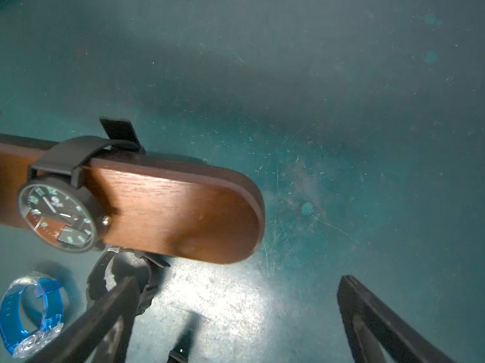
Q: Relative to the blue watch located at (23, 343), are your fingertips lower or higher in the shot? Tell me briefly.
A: The fingertips are higher in the shot.
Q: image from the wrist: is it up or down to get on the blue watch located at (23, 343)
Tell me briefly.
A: Down in the wrist-cam view.
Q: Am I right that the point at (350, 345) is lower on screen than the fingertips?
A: Yes.
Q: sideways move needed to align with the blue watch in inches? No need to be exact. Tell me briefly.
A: 9 inches to the left, roughly.
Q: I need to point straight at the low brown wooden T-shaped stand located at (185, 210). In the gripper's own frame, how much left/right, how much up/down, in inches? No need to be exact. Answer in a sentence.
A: Aligning the claw with the low brown wooden T-shaped stand located at (185, 210) in the gripper frame takes 1 inch to the left and 1 inch up.
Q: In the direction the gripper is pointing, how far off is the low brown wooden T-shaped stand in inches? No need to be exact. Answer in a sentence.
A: The low brown wooden T-shaped stand is 1 inch ahead.
